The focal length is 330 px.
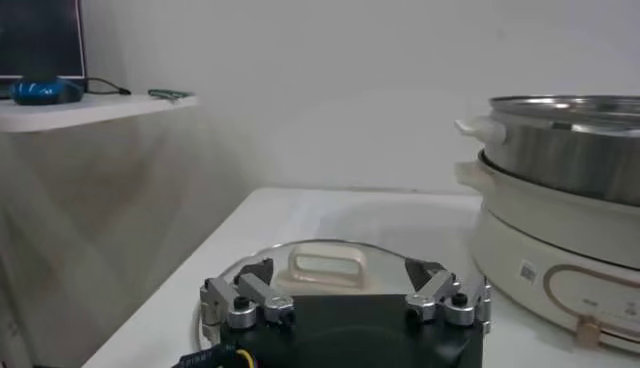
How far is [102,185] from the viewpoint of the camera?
847 millimetres

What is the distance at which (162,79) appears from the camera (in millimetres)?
738

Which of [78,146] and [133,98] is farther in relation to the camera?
[78,146]

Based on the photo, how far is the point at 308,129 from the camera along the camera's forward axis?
28.71 inches

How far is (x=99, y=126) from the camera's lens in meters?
0.792

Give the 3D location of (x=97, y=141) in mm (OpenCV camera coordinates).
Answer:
(-550, -118, 808)

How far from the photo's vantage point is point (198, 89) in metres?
0.734

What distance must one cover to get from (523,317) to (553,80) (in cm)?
49.3

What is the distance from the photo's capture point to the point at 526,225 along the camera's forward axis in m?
0.340

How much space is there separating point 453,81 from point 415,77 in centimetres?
7.4

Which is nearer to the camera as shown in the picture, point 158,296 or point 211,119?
point 158,296

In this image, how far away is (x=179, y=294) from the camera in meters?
0.401

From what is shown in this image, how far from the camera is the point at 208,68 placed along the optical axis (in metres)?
0.715

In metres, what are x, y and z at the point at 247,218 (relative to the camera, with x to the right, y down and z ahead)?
(-0.136, 0.054, 0.617)

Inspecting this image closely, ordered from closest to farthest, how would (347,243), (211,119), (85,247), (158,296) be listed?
1. (158,296)
2. (347,243)
3. (211,119)
4. (85,247)

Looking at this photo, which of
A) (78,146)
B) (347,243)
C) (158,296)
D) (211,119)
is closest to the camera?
(158,296)

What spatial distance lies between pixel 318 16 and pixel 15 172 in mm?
887

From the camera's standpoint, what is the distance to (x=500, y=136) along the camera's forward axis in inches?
14.03

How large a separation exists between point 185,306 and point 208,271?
7.3cm

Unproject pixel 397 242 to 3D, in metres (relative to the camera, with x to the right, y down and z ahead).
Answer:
(0.124, 0.084, 0.527)

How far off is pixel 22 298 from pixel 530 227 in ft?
4.542

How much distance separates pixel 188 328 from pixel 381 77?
1.836 ft

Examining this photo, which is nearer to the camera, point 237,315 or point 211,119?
point 237,315
